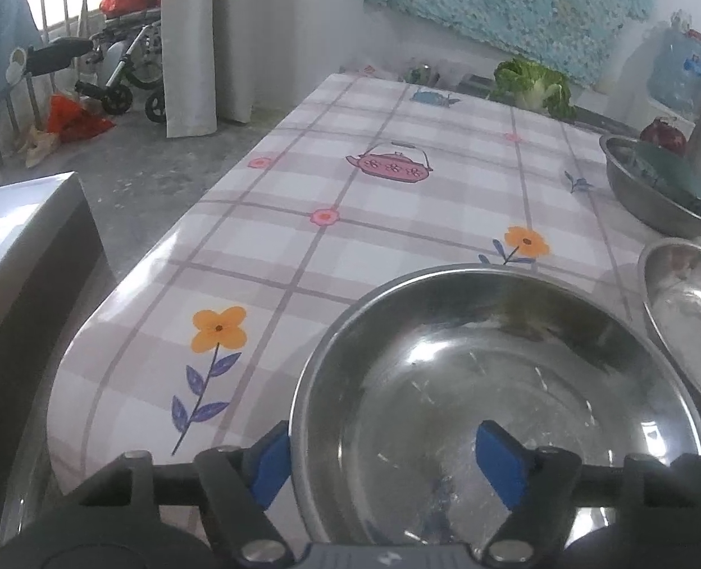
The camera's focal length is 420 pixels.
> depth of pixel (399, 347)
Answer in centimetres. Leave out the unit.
19.3
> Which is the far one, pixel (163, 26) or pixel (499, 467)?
pixel (163, 26)
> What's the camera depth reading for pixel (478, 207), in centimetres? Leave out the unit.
32.3
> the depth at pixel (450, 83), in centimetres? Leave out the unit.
175.4
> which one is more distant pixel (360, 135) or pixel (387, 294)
pixel (360, 135)
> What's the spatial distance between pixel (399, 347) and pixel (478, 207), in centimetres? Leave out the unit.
17.8
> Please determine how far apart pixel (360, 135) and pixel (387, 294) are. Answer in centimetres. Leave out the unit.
27.1
